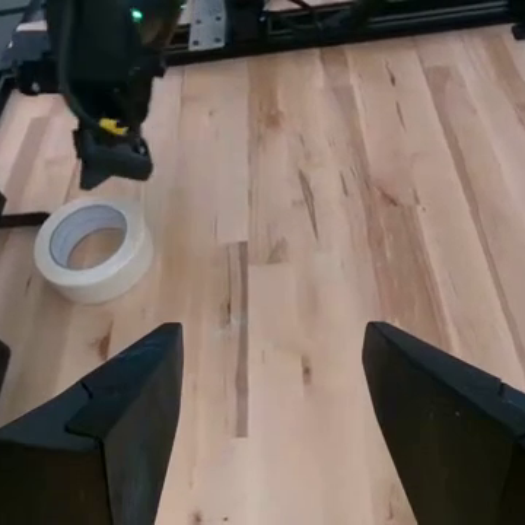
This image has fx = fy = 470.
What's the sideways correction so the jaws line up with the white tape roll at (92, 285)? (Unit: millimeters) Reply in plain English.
The left/right gap between the gripper fingers and the white tape roll at (92, 285) measures 150 mm to the left.

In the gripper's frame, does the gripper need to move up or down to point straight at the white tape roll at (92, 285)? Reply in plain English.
For pointing at the white tape roll at (92, 285), the required vertical shift in the gripper's frame is down.

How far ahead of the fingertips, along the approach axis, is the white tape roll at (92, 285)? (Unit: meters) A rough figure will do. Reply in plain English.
The forward distance from the fingertips along the gripper's pointing direction to the white tape roll at (92, 285) is 0.32 m.

